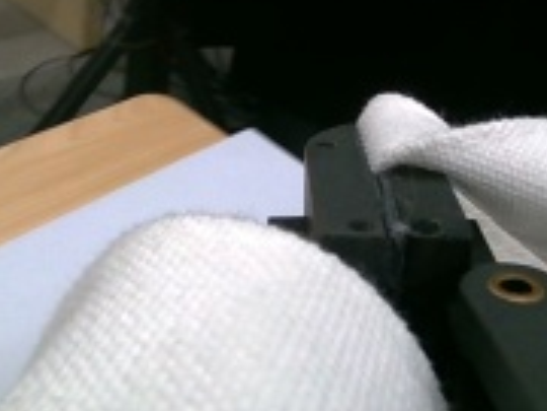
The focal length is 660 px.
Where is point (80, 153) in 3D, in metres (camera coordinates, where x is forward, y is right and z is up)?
(0.479, -0.138, 0.037)

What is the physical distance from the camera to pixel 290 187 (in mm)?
469

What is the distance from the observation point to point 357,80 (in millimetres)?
1291

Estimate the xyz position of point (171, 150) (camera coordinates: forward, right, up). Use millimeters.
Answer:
(502, -77, 42)

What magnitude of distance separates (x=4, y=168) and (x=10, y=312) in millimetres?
142

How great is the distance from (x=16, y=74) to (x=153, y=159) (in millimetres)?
1423

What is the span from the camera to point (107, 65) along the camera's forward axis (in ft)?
4.868

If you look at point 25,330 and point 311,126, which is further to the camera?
point 311,126

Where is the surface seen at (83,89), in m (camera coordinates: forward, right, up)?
(1.485, -0.425, 0.260)

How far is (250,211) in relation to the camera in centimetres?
43.8

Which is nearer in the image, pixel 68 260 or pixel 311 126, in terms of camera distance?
pixel 68 260

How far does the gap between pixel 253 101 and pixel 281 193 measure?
1071 mm

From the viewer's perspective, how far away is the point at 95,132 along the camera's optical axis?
50.0 cm

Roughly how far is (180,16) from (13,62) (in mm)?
580

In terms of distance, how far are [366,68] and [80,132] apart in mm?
858

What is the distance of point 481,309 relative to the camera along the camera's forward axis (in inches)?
2.76

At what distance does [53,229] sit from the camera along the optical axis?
1.288ft

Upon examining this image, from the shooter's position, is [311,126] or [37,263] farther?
[311,126]

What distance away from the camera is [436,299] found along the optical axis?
84 millimetres

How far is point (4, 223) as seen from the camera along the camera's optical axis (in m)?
0.414

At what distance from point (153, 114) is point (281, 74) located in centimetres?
91.9
